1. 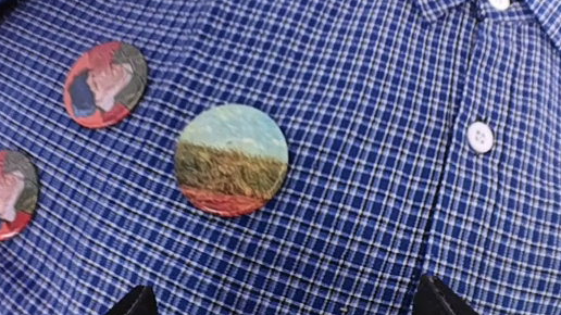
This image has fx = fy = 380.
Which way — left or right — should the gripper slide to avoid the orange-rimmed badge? right
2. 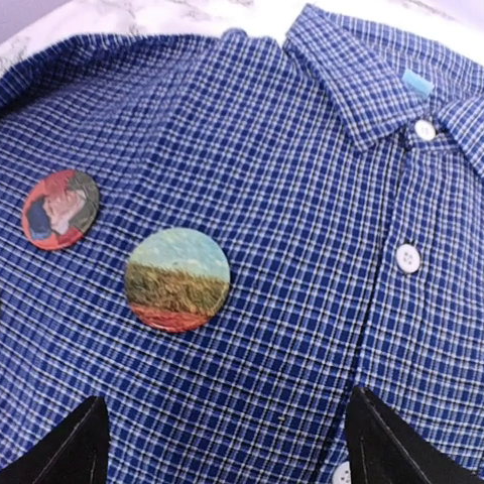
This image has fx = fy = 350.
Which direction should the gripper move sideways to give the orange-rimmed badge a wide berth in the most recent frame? right
